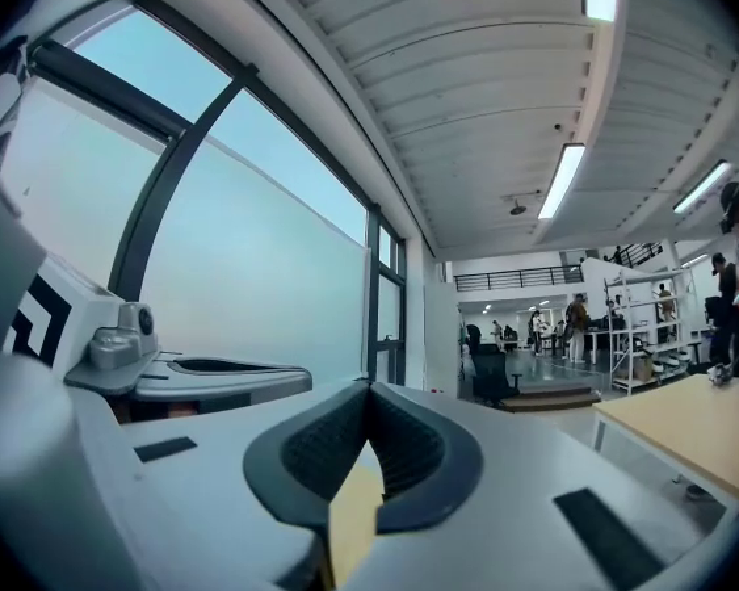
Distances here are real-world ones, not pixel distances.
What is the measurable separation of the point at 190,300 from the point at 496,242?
398.4 centimetres

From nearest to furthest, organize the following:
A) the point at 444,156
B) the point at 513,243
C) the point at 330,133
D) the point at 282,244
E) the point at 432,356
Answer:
1. the point at 282,244
2. the point at 330,133
3. the point at 444,156
4. the point at 432,356
5. the point at 513,243

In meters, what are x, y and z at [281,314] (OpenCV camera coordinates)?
(-0.496, 0.110, 1.063)

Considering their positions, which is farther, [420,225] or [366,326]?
[420,225]

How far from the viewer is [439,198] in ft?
7.414

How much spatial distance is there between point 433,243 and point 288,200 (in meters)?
2.680

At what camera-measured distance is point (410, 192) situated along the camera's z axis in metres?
1.979

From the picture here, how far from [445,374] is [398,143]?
2.539 meters

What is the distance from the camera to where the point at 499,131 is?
119.4cm

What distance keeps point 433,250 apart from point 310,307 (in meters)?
2.819

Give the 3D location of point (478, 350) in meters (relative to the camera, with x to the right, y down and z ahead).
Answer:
(1.603, 0.818, 2.652)

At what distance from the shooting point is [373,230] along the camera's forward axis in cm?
197.6

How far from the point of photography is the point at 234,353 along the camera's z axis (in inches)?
31.63

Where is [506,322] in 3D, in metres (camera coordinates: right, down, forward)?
(4.122, 0.849, 5.248)

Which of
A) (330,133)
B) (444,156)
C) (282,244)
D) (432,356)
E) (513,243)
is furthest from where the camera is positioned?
(513,243)

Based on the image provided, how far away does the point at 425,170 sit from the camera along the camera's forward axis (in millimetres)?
1809

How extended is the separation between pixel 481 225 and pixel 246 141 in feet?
10.185

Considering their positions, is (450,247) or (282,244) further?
(450,247)

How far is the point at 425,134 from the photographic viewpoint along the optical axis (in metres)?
1.379

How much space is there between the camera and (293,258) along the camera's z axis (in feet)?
3.792

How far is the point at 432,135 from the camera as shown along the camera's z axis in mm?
1385

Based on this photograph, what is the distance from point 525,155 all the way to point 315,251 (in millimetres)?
2161

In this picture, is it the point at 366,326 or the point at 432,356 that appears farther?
the point at 432,356
